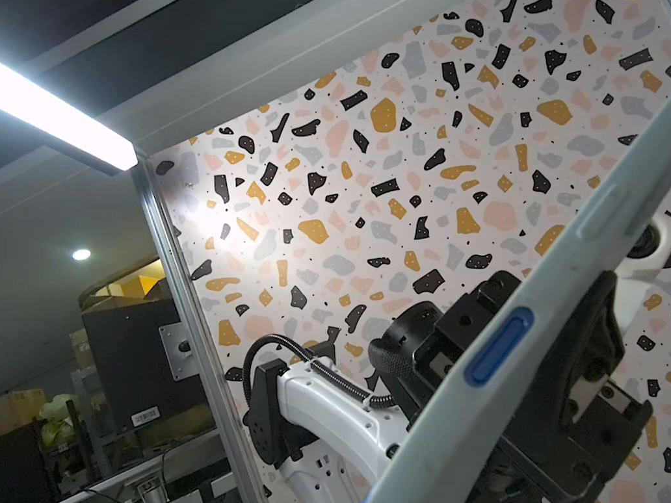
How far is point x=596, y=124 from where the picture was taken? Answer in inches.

30.6

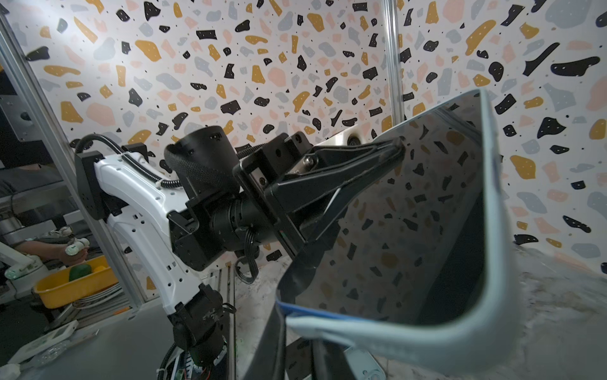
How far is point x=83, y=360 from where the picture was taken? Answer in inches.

20.2

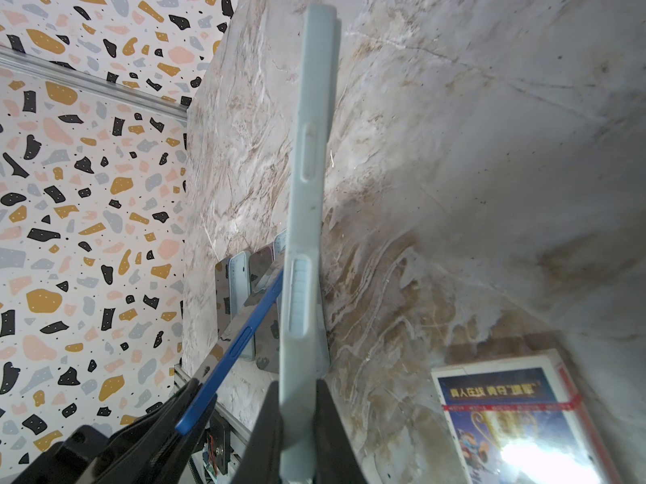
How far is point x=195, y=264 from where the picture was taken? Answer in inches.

25.2

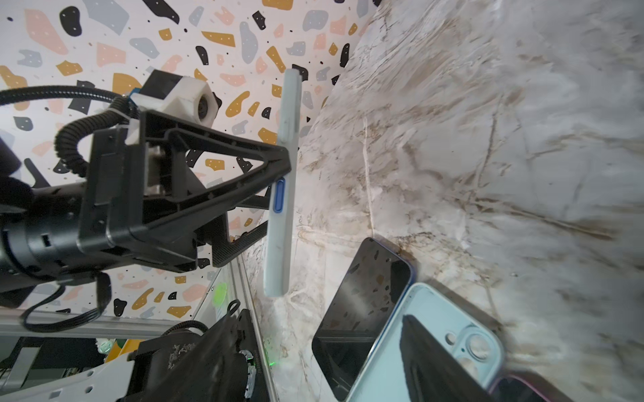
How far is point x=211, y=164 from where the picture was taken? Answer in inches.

20.0

